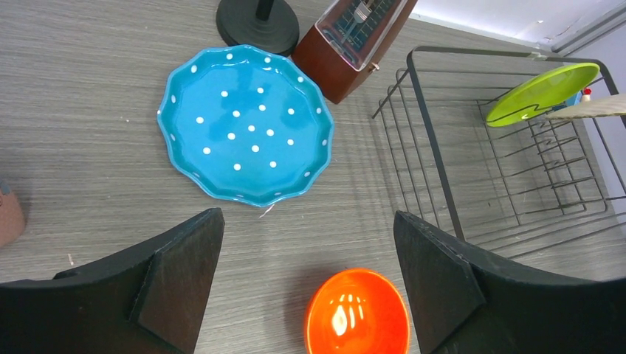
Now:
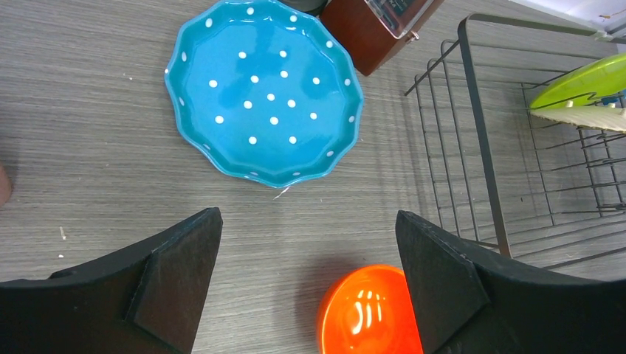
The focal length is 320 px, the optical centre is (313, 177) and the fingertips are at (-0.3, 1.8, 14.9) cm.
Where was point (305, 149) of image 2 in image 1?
[284, 171]
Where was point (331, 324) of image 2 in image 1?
[316, 327]
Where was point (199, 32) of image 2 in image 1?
[186, 77]
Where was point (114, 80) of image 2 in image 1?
[113, 123]
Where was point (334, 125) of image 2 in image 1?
[310, 148]
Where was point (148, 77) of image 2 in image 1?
[143, 118]
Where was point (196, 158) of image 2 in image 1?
[187, 186]
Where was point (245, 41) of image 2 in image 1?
[227, 82]
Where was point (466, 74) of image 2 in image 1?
[418, 97]
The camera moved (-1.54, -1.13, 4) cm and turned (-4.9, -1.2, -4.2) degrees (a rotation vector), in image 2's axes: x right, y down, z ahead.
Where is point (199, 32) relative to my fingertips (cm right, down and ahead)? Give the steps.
In image 1: (186, 77)
Lens distortion: small
Without the rotation = (186, 77) rotated by (4.9, 1.2, 4.2) degrees = (199, 38)
Shift in y = 38 - 32 = 6 px, too small to triangulate
Depth ~ 30.3 cm
Right of the camera ~ -10.8 cm
Down from the camera ~ -13.9 cm
Offset = (right, down, depth) - fingertips = (-10.8, -13.9, 30.3) - (-0.3, 1.8, 14.9) = (-10.5, -15.7, 15.4) cm
Between the fingers? no
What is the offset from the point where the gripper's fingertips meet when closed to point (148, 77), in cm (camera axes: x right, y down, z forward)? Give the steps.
In image 1: (143, 118)
Lens distortion: small
Without the rotation = (143, 118) rotated by (4.9, 1.2, 4.2) degrees = (154, 78)
Shift in x = 154 - 148 = 6 px, too small to triangulate
Depth ~ 29.6 cm
Right of the camera ~ -15.4 cm
Down from the camera ~ -9.4 cm
Offset = (right, down, depth) - fingertips = (-15.4, -9.4, 29.6) - (-0.3, 1.8, 14.9) = (-15.1, -11.2, 14.7) cm
Between the fingers? no
